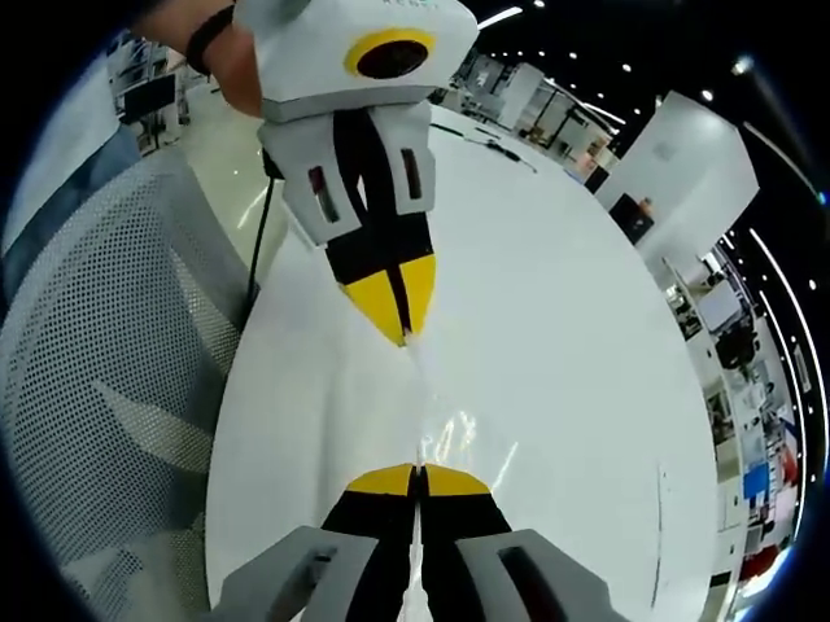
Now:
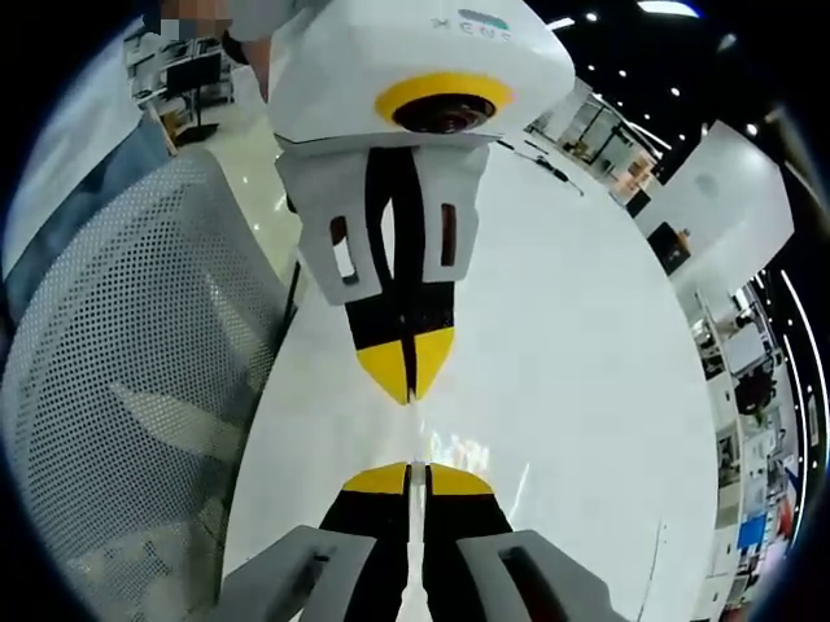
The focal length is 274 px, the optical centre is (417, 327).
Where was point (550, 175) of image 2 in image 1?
[503, 157]
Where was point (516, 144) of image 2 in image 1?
[466, 131]
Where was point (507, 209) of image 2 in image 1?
[460, 188]
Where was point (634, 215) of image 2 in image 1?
[594, 191]
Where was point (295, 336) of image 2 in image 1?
[263, 313]
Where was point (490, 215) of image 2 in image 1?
[443, 195]
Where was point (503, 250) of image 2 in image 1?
[458, 224]
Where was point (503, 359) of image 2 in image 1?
[467, 318]
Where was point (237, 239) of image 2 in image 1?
[206, 226]
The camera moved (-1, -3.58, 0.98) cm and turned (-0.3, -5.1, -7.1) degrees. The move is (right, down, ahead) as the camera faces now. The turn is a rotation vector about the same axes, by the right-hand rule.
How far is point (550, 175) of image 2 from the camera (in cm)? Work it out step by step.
Match in image 1: (503, 157)
Lens distortion: too large to triangulate
Depth ≈ 71.9 cm
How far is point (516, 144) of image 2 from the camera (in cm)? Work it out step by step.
Match in image 1: (466, 131)
Lens distortion: too large to triangulate
Depth ≈ 79.8 cm
